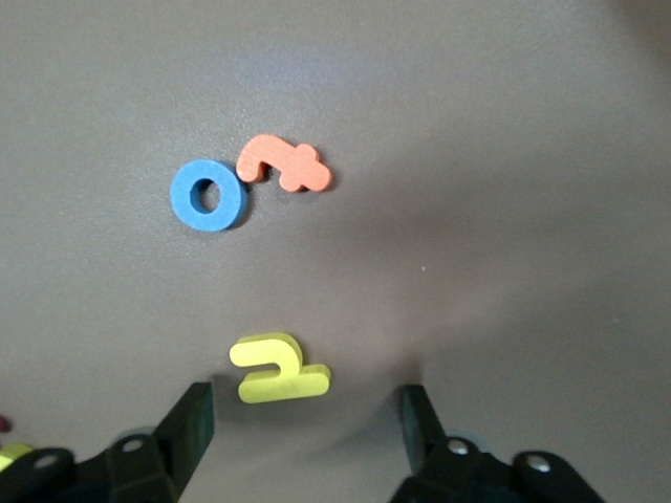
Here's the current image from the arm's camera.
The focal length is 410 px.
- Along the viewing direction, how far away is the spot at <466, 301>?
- That's 14.4 cm.
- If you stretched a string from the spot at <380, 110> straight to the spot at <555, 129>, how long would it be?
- It's about 5.8 cm.
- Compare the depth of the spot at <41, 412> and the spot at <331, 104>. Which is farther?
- The spot at <41, 412> lies farther out.
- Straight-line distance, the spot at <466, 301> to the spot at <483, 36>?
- Close to 8.9 cm.
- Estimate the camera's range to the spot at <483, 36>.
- I'd say 13.0 cm.
